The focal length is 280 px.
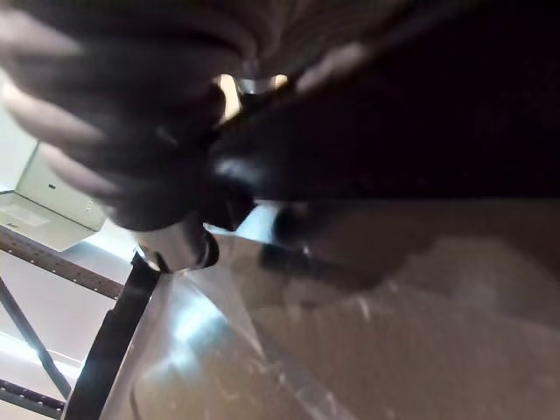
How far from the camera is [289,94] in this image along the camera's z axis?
0.073 m

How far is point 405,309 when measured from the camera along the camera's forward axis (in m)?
0.071

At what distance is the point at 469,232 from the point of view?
0.230ft

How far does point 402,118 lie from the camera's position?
0.232 feet

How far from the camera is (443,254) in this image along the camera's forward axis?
7.2cm

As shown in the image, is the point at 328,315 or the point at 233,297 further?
the point at 233,297

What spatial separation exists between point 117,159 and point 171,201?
2.0cm

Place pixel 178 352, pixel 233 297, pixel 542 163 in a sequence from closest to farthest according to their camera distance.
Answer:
pixel 542 163
pixel 233 297
pixel 178 352

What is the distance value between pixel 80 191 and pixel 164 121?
31 mm

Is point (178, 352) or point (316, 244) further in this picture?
point (178, 352)

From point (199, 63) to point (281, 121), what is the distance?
31 millimetres

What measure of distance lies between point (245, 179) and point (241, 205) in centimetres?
2.3

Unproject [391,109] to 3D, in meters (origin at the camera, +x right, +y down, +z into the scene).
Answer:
(0.032, -0.029, 0.069)

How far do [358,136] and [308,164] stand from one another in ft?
0.062

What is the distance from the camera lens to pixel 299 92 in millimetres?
71

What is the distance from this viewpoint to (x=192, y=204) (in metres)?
0.087

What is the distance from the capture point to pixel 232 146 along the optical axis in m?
0.085

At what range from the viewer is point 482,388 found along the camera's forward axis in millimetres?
53

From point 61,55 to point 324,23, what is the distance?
5.2cm

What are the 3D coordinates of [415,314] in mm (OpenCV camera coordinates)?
(38, 23, 69)

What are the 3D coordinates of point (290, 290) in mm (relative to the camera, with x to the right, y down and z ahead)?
(9, 24, 99)

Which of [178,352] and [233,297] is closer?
[233,297]

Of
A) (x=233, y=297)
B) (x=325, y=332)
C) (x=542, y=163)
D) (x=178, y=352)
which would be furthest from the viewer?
(x=178, y=352)
